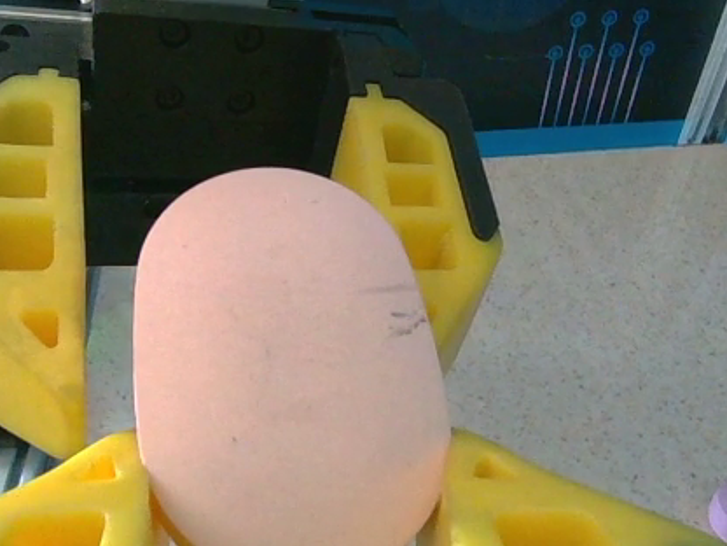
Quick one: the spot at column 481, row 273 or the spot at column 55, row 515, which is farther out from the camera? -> the spot at column 481, row 273
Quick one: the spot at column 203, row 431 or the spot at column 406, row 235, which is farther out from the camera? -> the spot at column 406, row 235
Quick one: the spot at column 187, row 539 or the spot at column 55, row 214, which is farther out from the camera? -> the spot at column 55, row 214
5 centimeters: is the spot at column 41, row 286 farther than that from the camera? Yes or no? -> yes
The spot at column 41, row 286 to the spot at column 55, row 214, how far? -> 1.3 centimeters
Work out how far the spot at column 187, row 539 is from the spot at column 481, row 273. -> 7.1 centimeters
